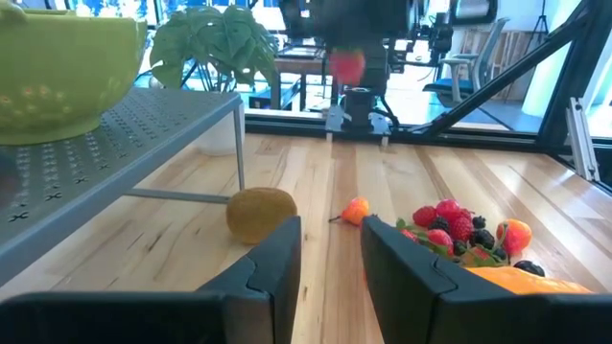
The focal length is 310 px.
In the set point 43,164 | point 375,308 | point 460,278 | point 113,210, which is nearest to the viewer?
point 460,278

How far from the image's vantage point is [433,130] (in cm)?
60.1

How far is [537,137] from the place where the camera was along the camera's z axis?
57.9 centimetres

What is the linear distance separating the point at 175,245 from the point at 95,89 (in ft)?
0.59

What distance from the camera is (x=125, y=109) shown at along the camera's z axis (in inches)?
10.53

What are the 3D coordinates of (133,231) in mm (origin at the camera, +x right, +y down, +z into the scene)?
(-186, 64, 334)

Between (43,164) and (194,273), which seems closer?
(43,164)

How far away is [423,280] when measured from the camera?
0.206 feet

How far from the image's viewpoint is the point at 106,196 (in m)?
0.15

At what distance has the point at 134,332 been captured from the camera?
3.5 cm

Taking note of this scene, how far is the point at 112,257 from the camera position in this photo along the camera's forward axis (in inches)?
11.66

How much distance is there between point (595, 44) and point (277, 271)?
0.68 m

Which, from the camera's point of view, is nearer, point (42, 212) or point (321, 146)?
point (42, 212)

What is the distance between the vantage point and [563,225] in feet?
1.20

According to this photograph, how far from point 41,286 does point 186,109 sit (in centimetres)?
19.3

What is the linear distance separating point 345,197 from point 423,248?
0.33m

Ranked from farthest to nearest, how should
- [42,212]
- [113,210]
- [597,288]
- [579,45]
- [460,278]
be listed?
[579,45], [113,210], [597,288], [42,212], [460,278]

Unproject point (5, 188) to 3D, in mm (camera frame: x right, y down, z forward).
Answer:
(-140, 8, 144)

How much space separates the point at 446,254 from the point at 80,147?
30.0cm

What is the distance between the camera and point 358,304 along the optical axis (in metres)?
0.25

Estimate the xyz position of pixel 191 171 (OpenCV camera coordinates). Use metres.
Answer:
(-0.173, -0.001, 0.470)

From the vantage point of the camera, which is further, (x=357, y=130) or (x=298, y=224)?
(x=357, y=130)

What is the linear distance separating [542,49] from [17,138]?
0.68m
